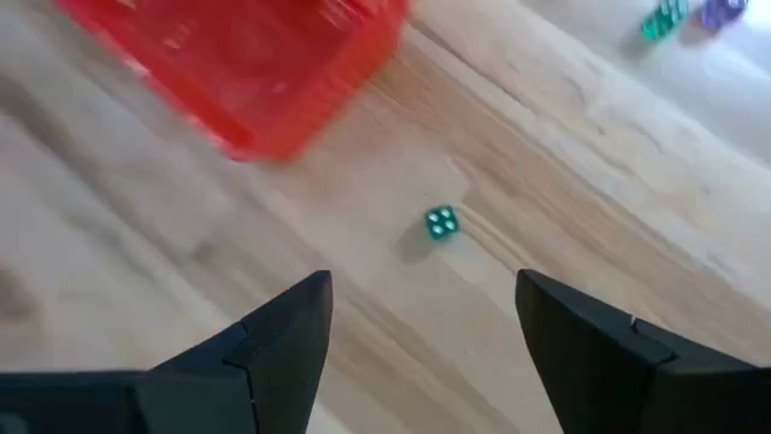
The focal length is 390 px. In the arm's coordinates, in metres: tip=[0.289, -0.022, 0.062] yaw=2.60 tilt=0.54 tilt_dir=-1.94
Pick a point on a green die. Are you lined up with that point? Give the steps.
Green die: pixel (441, 223)
Going straight down, the gripper lands at: (432, 283)
Error right in the image ≈ 0.005 m
Error up in the image ≈ 0.027 m
Image right, in the arm's axes = (cos(yaw), sin(yaw)) = (cos(2.60), sin(2.60)) = (-0.857, 0.516)
Image up, in the arm's axes = (-sin(yaw), cos(yaw)) = (-0.516, -0.857)
Move = error right × image right + error up × image up = 0.005 × (-0.857, 0.516) + 0.027 × (-0.516, -0.857) = (-0.018, -0.021) m
New position = tip + move = (0.289, -0.022) + (-0.018, -0.021) = (0.271, -0.043) m
Length of the move = √((-0.018)² + (-0.021)²) = 0.028 m
Lined up (within 0.02 m)? 0.028 ≥ 0.02, so no
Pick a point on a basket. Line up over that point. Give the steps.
Basket: pixel (253, 60)
Going straight down, the gripper lands at: (432, 283)
Error right in the image ≈ -0.093 m
Error up in the image ≈ 0.117 m
Image right, in the arm's axes = (cos(yaw), sin(yaw)) = (cos(2.60), sin(2.60)) = (-0.857, 0.516)
Image up, in the arm's axes = (-sin(yaw), cos(yaw)) = (-0.516, -0.857)
Move = error right × image right + error up × image up = -0.093 × (-0.857, 0.516) + 0.117 × (-0.516, -0.857) = (0.019, -0.148) m
New position = tip + move = (0.289, -0.022) + (0.019, -0.148) = (0.308, -0.170) m
Length of the move = √(0.019² + (-0.148)²) = 0.149 m
Lined up to begin with (within 0.02 m)? 0.149 ≥ 0.02, so no
